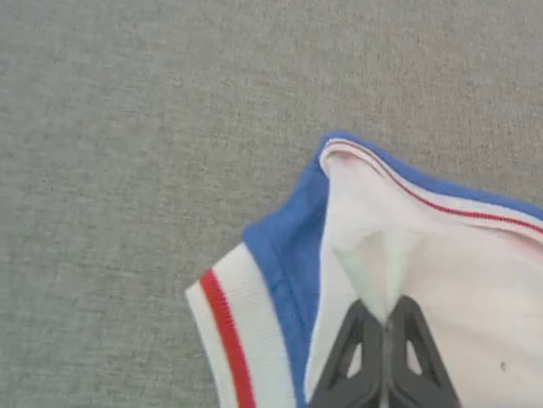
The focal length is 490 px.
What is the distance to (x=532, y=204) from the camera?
0.18 m

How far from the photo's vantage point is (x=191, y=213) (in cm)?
16.7

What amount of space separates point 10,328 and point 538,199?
182mm

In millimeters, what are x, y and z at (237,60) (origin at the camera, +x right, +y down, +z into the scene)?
(-11, -54, 205)

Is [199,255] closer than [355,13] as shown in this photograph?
Yes

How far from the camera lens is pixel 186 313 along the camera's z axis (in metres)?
0.15

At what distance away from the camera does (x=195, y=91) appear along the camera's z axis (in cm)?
19.4

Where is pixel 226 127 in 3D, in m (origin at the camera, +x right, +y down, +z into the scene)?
(-0.014, -0.026, 0.186)

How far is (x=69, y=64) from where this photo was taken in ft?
0.64

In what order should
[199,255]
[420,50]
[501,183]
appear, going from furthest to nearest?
[420,50] → [501,183] → [199,255]

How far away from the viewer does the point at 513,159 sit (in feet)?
0.63

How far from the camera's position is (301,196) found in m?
0.17

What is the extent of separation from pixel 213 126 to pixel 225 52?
0.122 feet

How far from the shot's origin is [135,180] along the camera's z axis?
0.17 meters

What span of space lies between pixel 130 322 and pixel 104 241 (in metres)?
0.03

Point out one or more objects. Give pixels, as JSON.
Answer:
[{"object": "white sleeve", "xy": [525, 332]}]

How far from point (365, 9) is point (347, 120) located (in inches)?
2.83

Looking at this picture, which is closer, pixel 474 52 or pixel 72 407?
pixel 72 407
